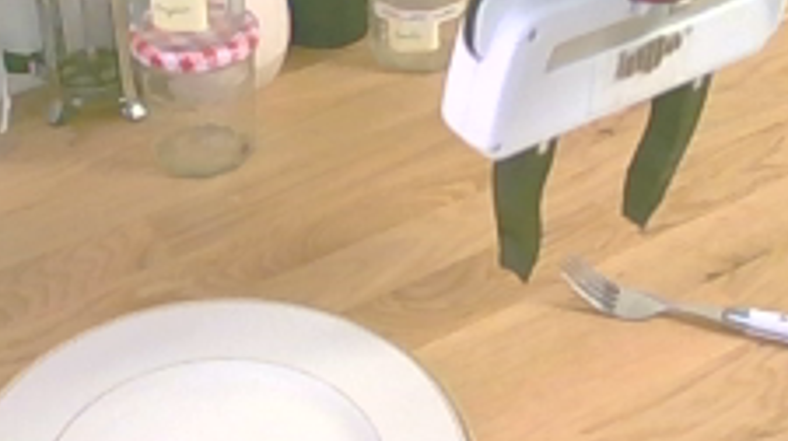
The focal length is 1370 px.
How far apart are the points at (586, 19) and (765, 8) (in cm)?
13.1
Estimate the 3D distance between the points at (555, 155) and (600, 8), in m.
0.082
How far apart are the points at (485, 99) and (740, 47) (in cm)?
16.8
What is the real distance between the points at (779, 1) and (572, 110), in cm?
13.4
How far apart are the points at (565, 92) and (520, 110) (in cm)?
2.7
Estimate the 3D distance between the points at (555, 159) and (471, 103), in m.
0.073
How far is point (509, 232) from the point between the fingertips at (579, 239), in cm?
5.6
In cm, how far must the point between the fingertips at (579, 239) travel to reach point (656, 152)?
6.1
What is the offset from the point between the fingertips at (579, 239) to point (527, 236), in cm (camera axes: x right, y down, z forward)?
-3.5, -0.2, -5.0
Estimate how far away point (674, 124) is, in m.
0.700
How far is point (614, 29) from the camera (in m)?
0.619
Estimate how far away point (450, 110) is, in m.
0.616
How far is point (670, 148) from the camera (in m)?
0.711
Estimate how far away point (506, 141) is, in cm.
61.3
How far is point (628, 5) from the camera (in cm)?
60.8
